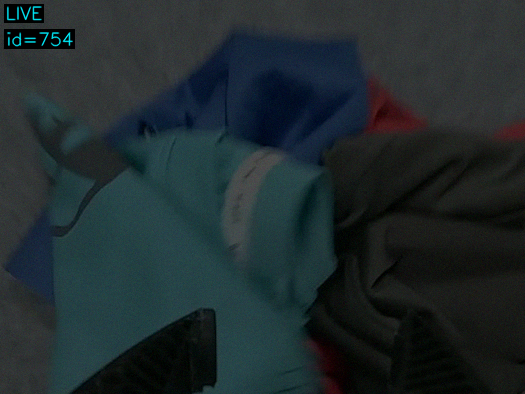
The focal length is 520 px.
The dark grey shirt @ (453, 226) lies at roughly 23 centimetres from the camera.
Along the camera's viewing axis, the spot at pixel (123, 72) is 28 centimetres out.
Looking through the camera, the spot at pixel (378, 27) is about 32 centimetres away.
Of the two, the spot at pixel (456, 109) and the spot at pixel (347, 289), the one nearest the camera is the spot at pixel (347, 289).
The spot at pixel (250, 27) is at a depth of 30 centimetres.
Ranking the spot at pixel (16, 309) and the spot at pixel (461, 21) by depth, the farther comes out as the spot at pixel (461, 21).
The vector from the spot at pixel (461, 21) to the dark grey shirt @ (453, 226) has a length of 16 centimetres.
